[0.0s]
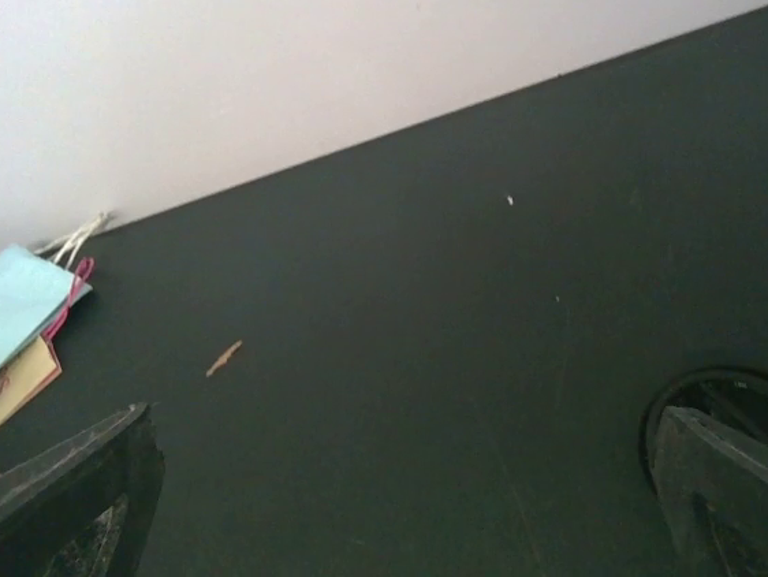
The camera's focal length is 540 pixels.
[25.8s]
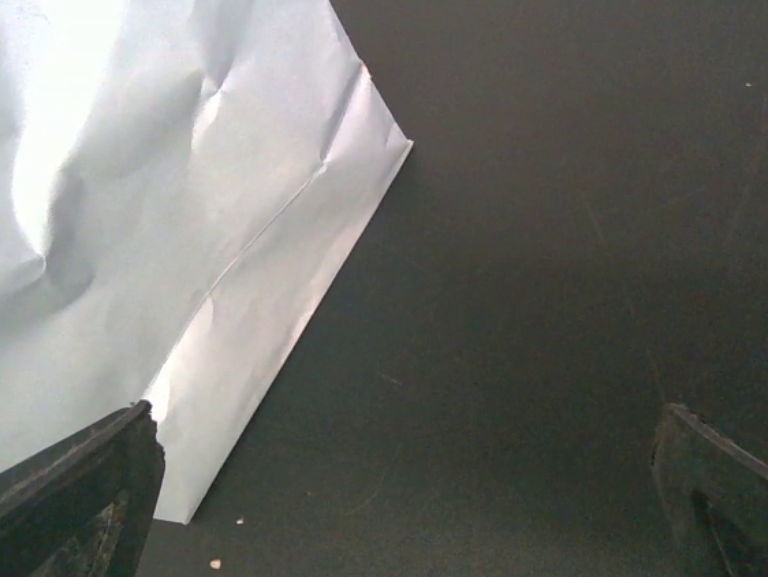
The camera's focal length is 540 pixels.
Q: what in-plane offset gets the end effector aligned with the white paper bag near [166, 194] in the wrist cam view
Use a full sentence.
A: In the wrist camera view, aligning the jaws with the white paper bag near [166, 194] takes a move of 78 mm left and 13 mm up.
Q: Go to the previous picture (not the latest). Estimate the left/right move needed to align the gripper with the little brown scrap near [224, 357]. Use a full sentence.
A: Lining my fingers up with the little brown scrap near [224, 357] takes a sideways move of 157 mm left.
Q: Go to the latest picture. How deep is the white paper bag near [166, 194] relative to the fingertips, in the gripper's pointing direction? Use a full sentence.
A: In the gripper's forward direction, the gap from the tips to the white paper bag near [166, 194] measures 90 mm.
